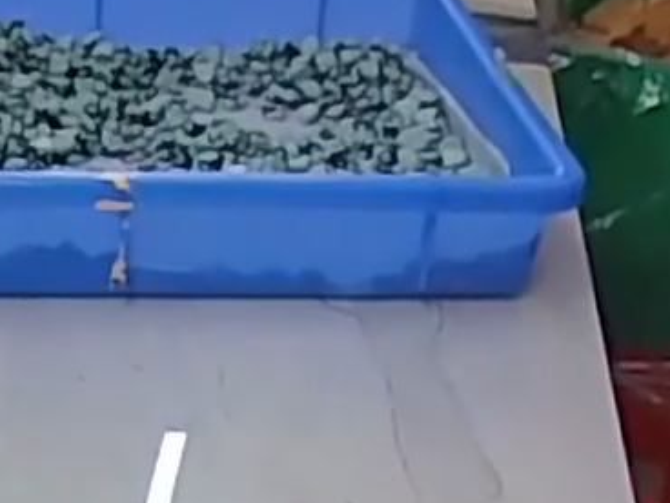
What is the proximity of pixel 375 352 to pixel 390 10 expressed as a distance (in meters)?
0.26

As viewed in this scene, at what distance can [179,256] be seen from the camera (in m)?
0.54

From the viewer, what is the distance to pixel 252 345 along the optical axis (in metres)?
0.55

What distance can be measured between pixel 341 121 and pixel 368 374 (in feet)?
0.62

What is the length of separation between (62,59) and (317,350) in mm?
247

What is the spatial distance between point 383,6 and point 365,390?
282mm

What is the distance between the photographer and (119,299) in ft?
1.80

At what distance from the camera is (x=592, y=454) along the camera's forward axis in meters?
0.52

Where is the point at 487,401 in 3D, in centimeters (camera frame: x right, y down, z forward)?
(5.6, 5.7, 54.2)

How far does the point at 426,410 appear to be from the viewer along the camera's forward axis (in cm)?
52.7

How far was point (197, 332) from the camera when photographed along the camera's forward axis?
544mm

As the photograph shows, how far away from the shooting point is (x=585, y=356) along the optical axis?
58.0cm

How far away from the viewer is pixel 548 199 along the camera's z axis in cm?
55.5

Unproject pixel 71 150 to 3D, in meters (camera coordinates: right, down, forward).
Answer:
(-0.125, -0.048, 0.630)

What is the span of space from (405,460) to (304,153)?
0.20 metres

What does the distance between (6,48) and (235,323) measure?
22.9 centimetres

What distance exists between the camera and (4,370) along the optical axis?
506 mm

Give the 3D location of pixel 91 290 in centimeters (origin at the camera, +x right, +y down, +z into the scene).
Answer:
(-9.9, 1.6, 54.9)
